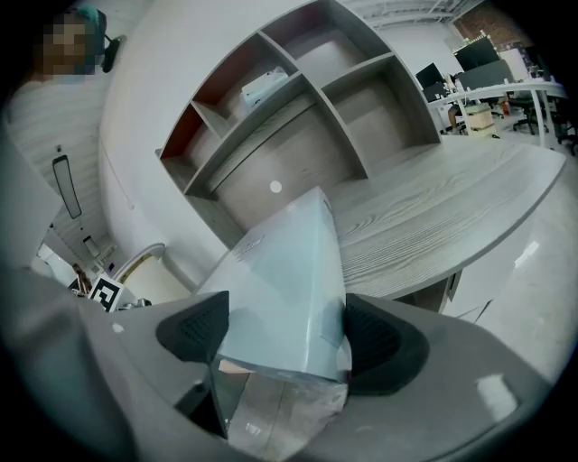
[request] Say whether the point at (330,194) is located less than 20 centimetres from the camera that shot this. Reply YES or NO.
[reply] NO
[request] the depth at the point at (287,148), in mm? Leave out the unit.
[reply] 443
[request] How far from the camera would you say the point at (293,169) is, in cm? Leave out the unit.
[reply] 47.8
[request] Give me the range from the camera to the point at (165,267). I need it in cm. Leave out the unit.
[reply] 107.5
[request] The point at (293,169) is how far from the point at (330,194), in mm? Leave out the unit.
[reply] 172
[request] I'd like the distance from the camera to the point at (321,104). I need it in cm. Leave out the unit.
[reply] 30.2
